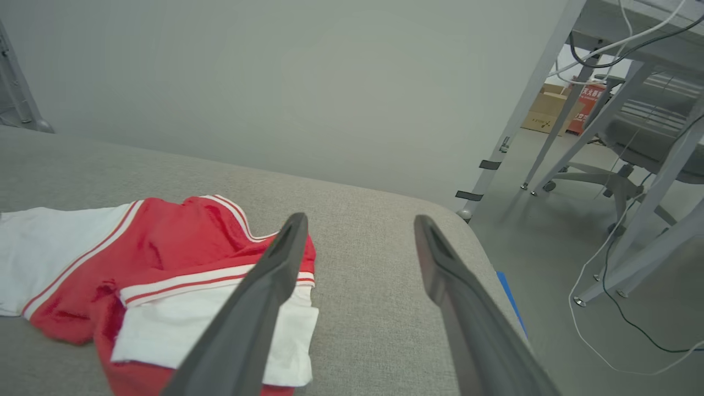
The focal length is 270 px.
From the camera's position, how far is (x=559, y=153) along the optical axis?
1901mm

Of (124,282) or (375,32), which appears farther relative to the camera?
(375,32)

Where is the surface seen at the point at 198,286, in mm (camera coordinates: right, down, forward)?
(-120, 71, 210)

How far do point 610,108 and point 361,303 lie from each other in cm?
151.2

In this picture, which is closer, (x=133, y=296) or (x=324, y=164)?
(x=133, y=296)

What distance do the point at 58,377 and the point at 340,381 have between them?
0.21 m

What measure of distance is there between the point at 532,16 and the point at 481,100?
159 mm

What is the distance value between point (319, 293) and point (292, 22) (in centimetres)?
49.9

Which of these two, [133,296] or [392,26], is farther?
[392,26]

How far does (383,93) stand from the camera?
568 mm

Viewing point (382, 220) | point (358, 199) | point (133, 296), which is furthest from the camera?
point (358, 199)

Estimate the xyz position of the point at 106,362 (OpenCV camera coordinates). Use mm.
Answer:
(-145, 98, 152)

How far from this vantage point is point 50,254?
0.25 metres

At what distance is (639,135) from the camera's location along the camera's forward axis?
1078 millimetres

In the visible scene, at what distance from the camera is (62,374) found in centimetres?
18.2

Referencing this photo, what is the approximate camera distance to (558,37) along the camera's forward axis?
471 millimetres

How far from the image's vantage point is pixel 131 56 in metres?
0.58

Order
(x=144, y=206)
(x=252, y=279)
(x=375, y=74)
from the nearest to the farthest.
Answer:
(x=252, y=279) < (x=144, y=206) < (x=375, y=74)

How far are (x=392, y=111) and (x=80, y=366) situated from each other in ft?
1.92

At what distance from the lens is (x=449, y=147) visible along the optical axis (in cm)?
62.3

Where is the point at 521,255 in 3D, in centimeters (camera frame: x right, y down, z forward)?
(67.1, 23.3, 105.6)

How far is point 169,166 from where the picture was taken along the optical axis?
1.383 feet

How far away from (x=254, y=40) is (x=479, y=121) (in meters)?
0.50
